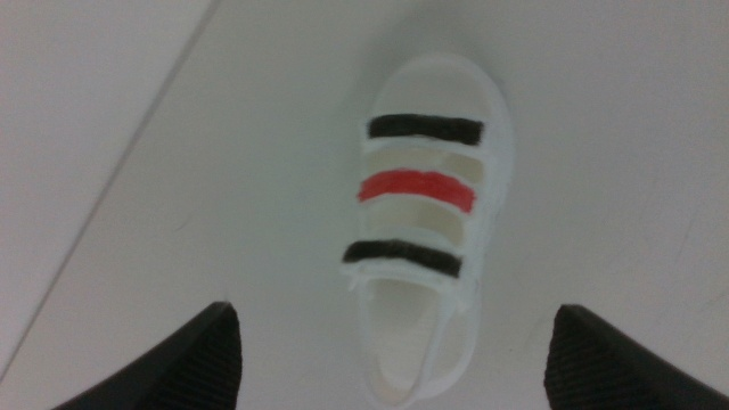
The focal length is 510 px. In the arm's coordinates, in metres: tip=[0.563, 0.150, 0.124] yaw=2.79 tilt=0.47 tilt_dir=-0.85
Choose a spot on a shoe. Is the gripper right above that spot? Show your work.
Shoe: at (436, 130)
Spot straight below the gripper: (453, 280)
Gap right in the picture: about -0.011 m
Gap up in the picture: about 0.048 m
Picture right, in the arm's axes = (cos(yaw), sin(yaw)) = (cos(2.79), sin(2.79)) = (-0.939, 0.344)
Picture up, in the arm's axes = (-sin(yaw), cos(yaw)) = (-0.344, -0.939)
Move = gap right * picture right + gap up * picture up = -0.011 * (-0.939, 0.344) + 0.048 * (-0.344, -0.939) = (-0.006, -0.049) m
New position = tip + move = (0.563, 0.150) + (-0.006, -0.049) = (0.557, 0.101) m
Distance to move = sqrt((-0.006)^2 + (-0.049)^2) = 0.049 m
Lined up (within 0.02 m)? 0.049 >= 0.02, so no
